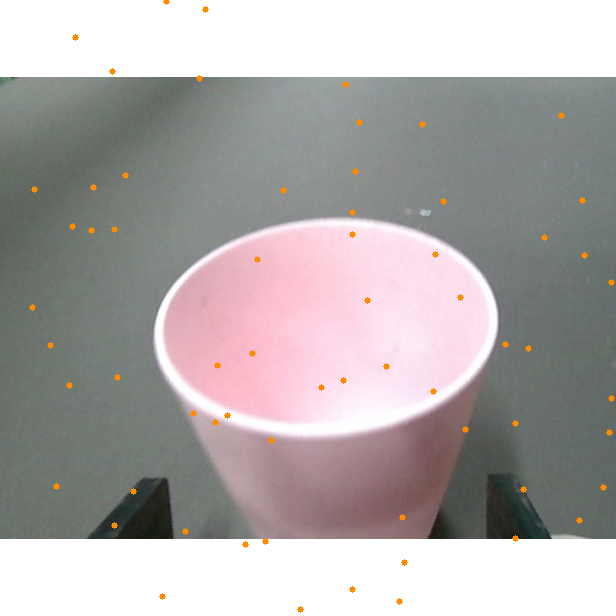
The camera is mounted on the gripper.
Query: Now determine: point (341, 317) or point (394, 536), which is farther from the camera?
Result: point (341, 317)
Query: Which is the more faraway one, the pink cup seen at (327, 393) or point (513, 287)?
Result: point (513, 287)
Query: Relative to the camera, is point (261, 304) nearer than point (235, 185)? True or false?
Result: true
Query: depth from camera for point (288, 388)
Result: 17.7 cm
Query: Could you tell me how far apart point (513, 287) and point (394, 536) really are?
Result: 15.7 cm
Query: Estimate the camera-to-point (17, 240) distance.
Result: 33.1 cm
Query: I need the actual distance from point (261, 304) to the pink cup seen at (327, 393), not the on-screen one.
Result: 4.3 cm
